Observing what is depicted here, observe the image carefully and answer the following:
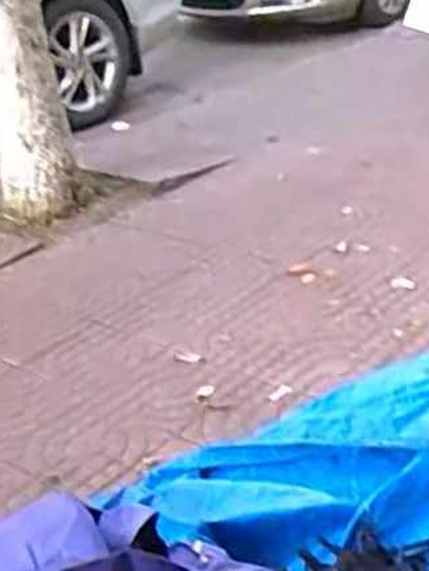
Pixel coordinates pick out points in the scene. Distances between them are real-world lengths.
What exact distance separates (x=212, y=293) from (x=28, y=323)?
49.8 centimetres

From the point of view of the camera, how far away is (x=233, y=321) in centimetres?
216.5

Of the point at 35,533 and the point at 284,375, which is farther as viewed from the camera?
the point at 284,375

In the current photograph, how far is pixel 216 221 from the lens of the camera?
273.7cm

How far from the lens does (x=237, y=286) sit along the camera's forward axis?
2.335m

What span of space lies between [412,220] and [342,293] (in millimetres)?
508

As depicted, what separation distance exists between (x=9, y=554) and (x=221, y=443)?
2.781 ft

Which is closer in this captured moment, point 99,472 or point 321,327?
point 99,472

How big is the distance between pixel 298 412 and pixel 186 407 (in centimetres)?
26.3

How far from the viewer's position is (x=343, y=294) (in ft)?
7.401

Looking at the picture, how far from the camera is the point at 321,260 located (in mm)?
2461

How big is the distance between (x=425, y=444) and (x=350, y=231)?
3.846 feet

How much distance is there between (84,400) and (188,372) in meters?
0.247

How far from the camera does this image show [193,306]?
224.5 cm

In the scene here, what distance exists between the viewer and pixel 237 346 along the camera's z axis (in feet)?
6.742

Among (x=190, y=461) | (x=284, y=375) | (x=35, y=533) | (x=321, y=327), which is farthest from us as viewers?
(x=321, y=327)

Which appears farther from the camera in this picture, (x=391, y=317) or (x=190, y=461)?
(x=391, y=317)

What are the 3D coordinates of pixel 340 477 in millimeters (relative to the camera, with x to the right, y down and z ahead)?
(227, 346, 1534)

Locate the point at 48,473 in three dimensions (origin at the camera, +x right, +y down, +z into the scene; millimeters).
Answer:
(-331, 375, 1690)

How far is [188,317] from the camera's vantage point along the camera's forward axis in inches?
86.58

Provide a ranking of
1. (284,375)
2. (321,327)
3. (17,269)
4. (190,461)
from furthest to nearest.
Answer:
(17,269), (321,327), (284,375), (190,461)

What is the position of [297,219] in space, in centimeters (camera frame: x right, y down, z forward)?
(26.3, -20.9, 274.7)

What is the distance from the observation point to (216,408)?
182.2 cm
